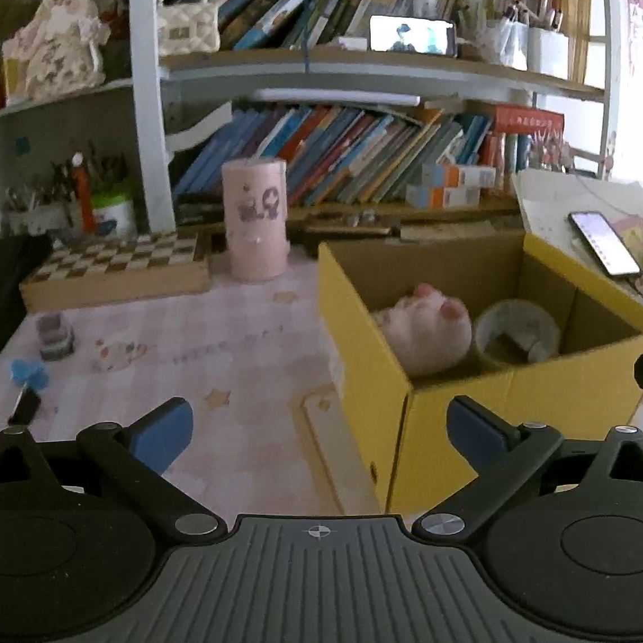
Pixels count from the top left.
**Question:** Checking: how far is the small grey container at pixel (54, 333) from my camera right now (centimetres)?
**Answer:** The camera is 40 cm from the small grey container at pixel (54, 333).

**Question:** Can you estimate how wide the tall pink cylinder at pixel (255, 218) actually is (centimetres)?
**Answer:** Something like 9 cm.

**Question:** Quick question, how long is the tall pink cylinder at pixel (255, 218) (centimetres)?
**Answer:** I make the tall pink cylinder at pixel (255, 218) about 17 cm.

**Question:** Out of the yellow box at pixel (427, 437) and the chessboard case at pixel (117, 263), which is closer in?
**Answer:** The yellow box is nearer.

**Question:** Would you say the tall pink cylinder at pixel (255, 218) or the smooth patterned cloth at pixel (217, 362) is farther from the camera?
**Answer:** The more distant is the tall pink cylinder.

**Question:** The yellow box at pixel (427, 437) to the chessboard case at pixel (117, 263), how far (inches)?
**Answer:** approx 19 in

